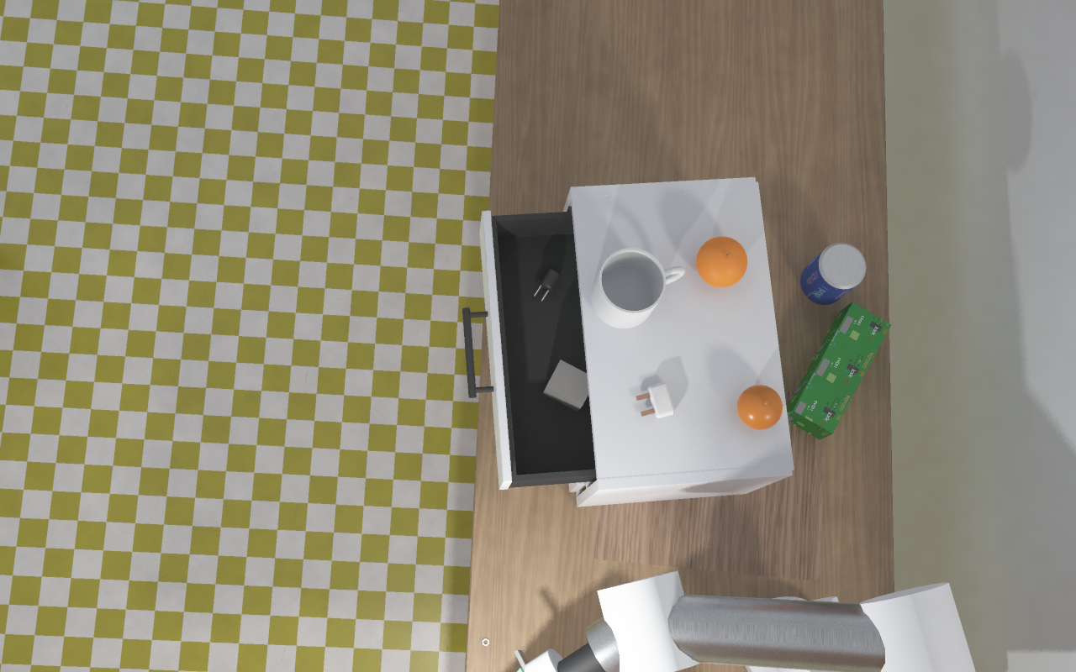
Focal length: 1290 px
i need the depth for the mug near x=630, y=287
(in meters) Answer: approx. 1.77 m
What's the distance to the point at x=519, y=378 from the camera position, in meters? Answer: approx. 1.86 m
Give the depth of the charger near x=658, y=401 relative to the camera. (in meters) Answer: approx. 1.73 m
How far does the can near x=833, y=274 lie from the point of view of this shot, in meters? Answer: approx. 1.96 m
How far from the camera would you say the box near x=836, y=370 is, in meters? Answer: approx. 1.97 m
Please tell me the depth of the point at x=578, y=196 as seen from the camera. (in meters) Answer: approx. 1.79 m
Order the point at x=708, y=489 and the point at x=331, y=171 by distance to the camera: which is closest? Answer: the point at x=708, y=489
